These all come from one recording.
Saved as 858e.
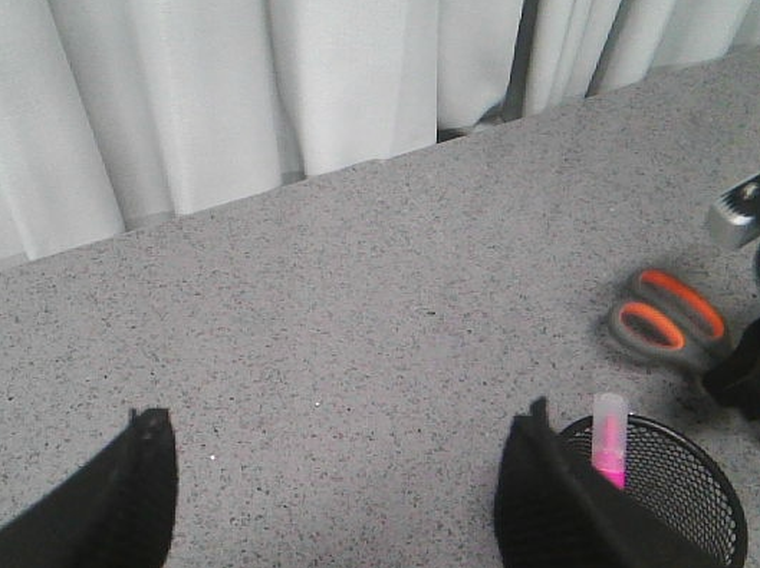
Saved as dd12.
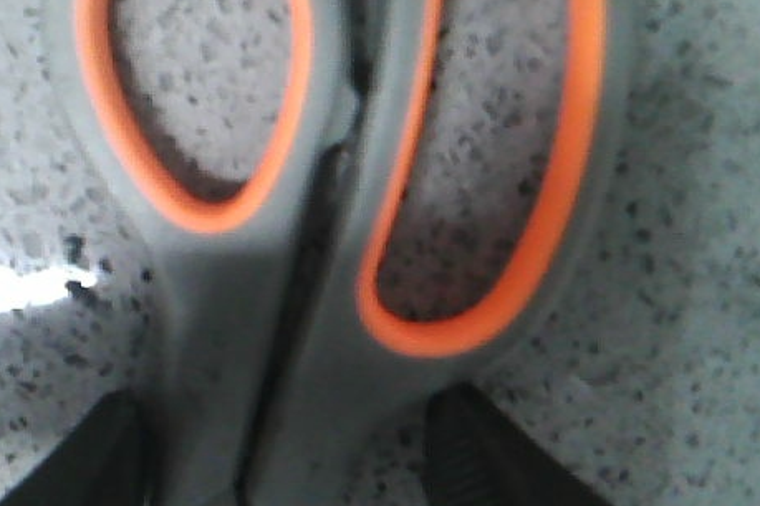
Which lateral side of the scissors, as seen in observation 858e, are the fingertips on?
left
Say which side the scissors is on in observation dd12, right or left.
left
